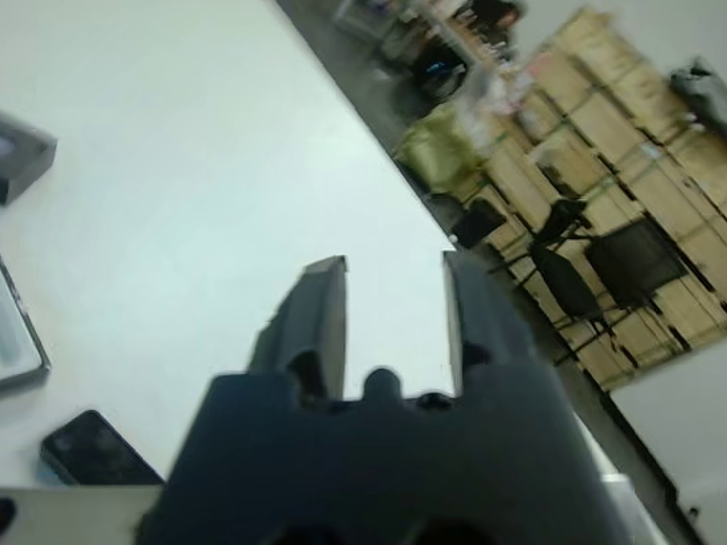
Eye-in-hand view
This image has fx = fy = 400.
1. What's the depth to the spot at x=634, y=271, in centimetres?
About 191.0 centimetres.
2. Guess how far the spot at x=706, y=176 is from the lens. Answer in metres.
About 1.962 metres.
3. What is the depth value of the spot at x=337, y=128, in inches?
About 22.7 inches.
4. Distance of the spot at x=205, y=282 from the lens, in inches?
About 12.1 inches.
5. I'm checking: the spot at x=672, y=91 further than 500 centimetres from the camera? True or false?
False.
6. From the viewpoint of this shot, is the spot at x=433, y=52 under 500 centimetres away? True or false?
True.
